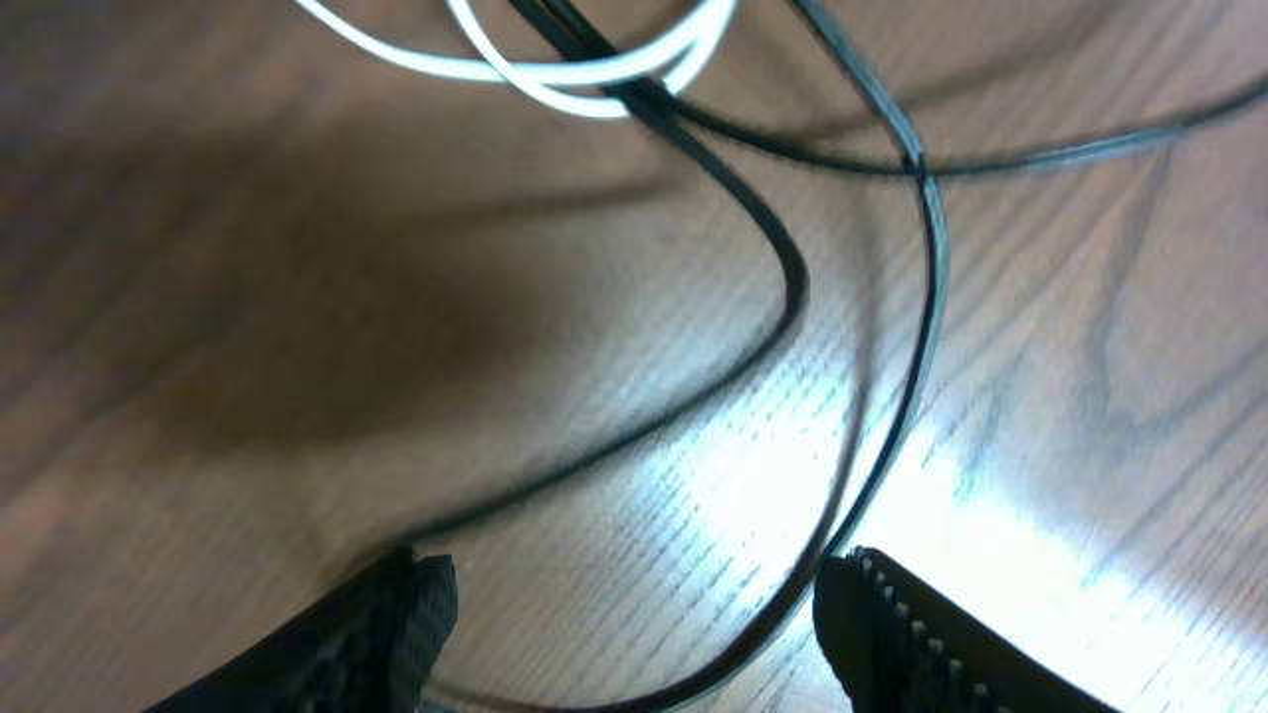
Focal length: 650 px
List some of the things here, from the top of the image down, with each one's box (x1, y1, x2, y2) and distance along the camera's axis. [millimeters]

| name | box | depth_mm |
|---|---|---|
| white cable | [448, 0, 737, 119] | 164 |
| white cable | [297, 0, 735, 87] | 159 |
| black cable | [652, 73, 1268, 178] | 185 |

